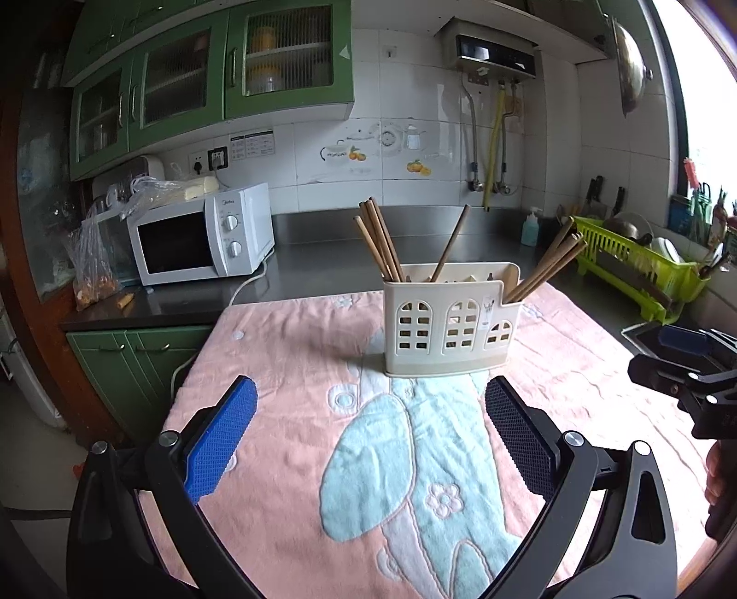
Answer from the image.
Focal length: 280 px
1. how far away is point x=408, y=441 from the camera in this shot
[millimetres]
Approximately 290 millimetres.
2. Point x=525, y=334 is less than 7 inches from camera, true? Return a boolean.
False
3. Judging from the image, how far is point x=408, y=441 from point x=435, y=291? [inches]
Around 6.9 inches.
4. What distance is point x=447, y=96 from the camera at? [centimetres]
Estimated at 89.6 centimetres.
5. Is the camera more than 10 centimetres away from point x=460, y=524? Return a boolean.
True
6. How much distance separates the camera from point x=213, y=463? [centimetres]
About 6.8 centimetres.
